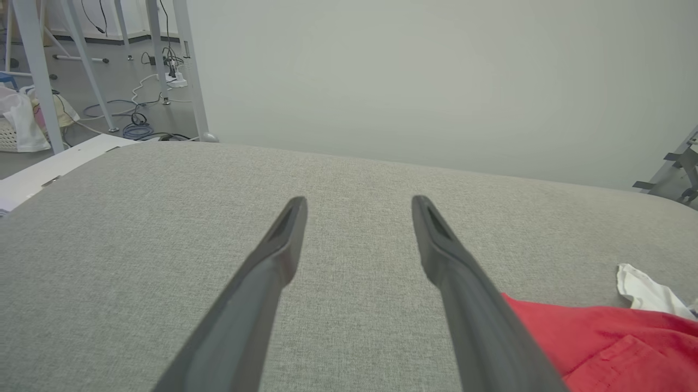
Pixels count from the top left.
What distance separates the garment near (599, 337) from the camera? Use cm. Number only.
19.8
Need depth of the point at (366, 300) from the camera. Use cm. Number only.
21.8
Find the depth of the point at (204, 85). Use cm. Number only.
60.2
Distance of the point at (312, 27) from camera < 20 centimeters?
no
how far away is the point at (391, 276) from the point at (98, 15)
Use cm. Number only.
269.9
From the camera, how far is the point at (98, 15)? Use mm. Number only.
1771
